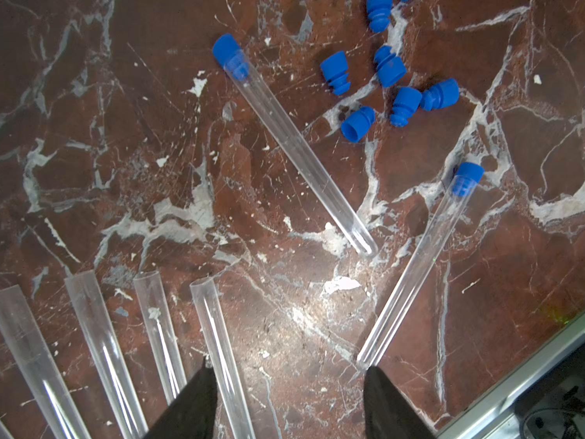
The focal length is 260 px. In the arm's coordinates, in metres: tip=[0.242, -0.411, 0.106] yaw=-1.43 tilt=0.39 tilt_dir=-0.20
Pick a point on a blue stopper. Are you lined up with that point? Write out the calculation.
Blue stopper: at (231, 54)
Going straight down, the gripper lands at: (271, 294)
Offset right in the image ≈ -0.023 m
Offset up in the image ≈ 0.142 m
Image right, in the arm's axes = (cos(yaw), sin(yaw)) = (cos(-1.43), sin(-1.43)) = (0.140, -0.990)
Image up, in the arm's axes = (-sin(yaw), cos(yaw)) = (0.990, 0.140)
Move = offset right * image right + offset up * image up = -0.023 * (0.140, -0.990) + 0.142 * (0.990, 0.140) = (0.137, 0.043) m
Target = tip + move = (0.242, -0.411) + (0.137, 0.043) = (0.379, -0.368) m
Distance to move = sqrt(0.137^2 + 0.043^2) = 0.144 m
Lined up (within 0.02 m)? 0.144 >= 0.02, so no
